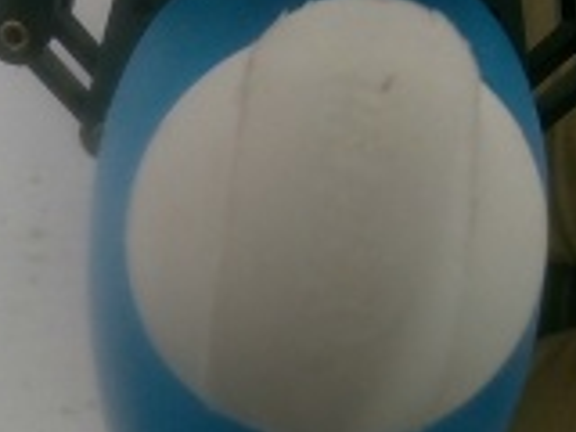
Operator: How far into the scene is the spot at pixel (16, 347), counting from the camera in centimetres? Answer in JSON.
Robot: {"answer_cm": 31.8}
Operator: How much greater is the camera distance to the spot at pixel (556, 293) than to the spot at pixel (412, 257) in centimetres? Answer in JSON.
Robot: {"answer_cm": 46.5}
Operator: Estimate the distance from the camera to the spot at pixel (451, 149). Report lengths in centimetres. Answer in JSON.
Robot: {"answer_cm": 8.9}
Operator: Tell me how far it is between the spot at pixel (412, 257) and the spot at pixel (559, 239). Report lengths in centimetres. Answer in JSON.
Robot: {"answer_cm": 44.4}
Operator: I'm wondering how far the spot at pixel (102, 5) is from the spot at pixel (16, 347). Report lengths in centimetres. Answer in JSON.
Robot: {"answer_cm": 14.9}
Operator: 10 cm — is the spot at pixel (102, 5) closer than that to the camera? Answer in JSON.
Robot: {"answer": false}
